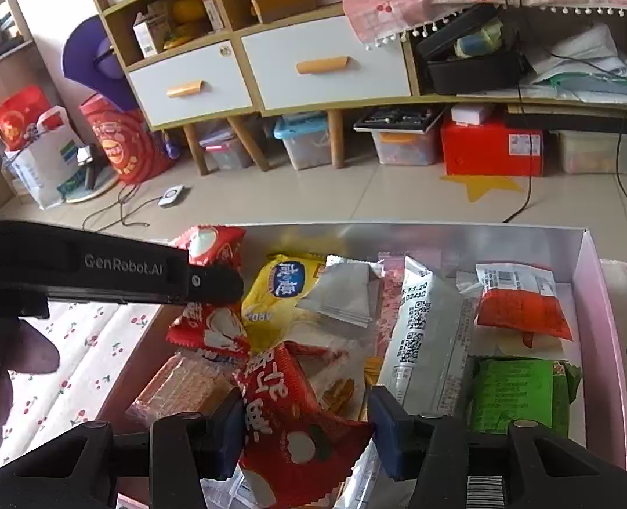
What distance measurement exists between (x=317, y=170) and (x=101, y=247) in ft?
3.381

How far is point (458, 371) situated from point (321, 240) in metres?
0.141

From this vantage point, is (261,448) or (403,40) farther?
(403,40)

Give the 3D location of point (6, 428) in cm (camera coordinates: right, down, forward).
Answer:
(-25.1, 13.5, 26.5)

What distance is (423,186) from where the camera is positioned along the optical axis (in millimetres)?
944

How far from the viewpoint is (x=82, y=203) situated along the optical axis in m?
1.480

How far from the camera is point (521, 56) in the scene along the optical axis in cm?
74.8

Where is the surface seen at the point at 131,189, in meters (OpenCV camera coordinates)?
(-0.626, -0.234, 1.396)

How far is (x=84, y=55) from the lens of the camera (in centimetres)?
109.0

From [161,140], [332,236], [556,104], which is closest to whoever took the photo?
[332,236]

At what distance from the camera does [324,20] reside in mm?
811

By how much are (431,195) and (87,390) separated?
79.5cm

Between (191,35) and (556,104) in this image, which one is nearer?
(556,104)

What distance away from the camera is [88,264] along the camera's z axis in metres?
0.114

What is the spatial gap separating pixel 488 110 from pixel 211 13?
2.463 ft

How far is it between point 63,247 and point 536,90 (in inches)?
34.35

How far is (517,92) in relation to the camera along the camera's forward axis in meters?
0.756

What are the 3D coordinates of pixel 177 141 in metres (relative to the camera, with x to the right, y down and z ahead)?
(-0.423, -0.361, 1.284)

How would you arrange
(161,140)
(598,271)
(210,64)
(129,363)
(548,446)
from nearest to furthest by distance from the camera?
(548,446) < (598,271) < (129,363) < (210,64) < (161,140)

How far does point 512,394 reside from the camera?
0.157m

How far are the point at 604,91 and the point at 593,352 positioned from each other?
72.2 cm

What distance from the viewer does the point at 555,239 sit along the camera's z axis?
22.9 cm

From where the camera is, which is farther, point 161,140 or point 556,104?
point 161,140
